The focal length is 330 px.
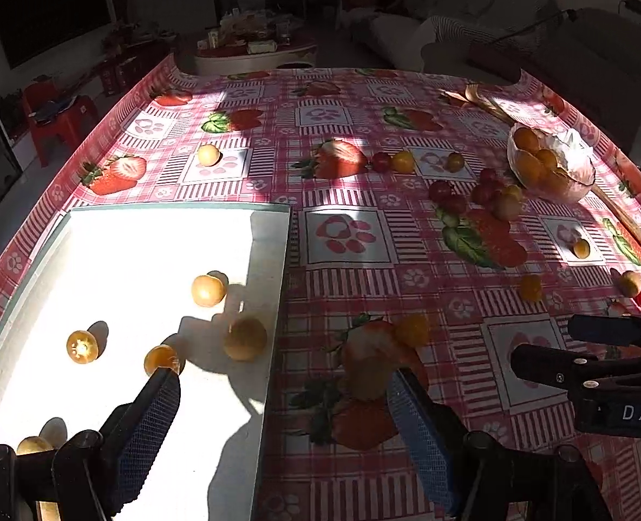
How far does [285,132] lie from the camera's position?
395 millimetres

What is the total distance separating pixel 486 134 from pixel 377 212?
281 millimetres

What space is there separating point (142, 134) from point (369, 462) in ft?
1.523

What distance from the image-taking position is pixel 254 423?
6.43 inches

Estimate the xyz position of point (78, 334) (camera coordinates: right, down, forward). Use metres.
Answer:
(-0.154, 0.046, 0.169)

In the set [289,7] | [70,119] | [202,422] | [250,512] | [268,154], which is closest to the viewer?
[250,512]

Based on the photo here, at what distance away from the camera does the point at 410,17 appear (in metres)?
2.493

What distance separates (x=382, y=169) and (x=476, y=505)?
1.032 feet

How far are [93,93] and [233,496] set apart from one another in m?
3.206

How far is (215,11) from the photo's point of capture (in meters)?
3.663

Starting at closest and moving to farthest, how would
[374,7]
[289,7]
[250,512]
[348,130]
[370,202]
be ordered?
1. [250,512]
2. [370,202]
3. [348,130]
4. [374,7]
5. [289,7]

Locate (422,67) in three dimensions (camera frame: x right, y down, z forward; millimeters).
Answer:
(516, -941, 1389)

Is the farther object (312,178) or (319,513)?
(312,178)

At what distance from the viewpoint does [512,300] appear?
0.229 m

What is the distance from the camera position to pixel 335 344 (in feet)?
0.667

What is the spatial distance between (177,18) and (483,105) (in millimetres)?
4578

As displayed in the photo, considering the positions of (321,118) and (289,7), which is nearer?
(321,118)

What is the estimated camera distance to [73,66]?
1935 millimetres

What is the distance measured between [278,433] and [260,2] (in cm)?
243.4

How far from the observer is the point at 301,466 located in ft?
0.497

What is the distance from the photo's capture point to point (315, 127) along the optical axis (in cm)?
40.3

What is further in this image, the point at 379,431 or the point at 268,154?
the point at 268,154

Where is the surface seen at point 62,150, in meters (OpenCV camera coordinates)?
(-1.632, -0.755, 1.603)
